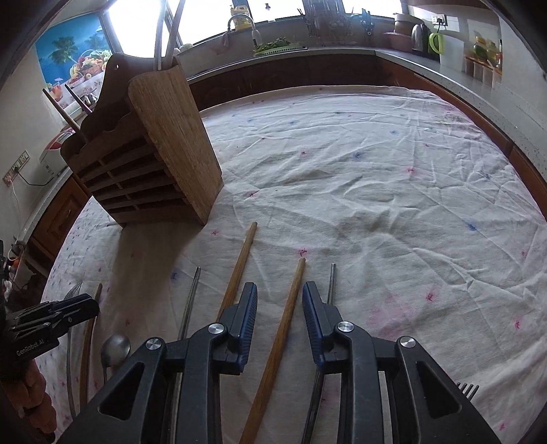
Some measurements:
[request] Distance from camera: which is greater, the spot at pixel 339,355 or the spot at pixel 100,263?
[reply] the spot at pixel 100,263
[request] Identify whichever of the spot at pixel 367,338 and the spot at pixel 167,292 lies farther from the camera.
[reply] the spot at pixel 167,292
[request] What's the range from the camera to the spot at pixel 240,387? Roughly is fine. Spell it out.
[reply] four inches
[request] Estimate the distance between the camera and the spot at pixel 363,139. Roughly is fine. Spell it out.
[reply] eight inches
[request] How far back from the lens is the spot at pixel 283,133? Roughly is fine. Spell it out.
[reply] ten inches
[request] dist the spot at pixel 167,292 to the spot at pixel 283,133? Roughly is fine. Spell it out.
[reply] nine inches
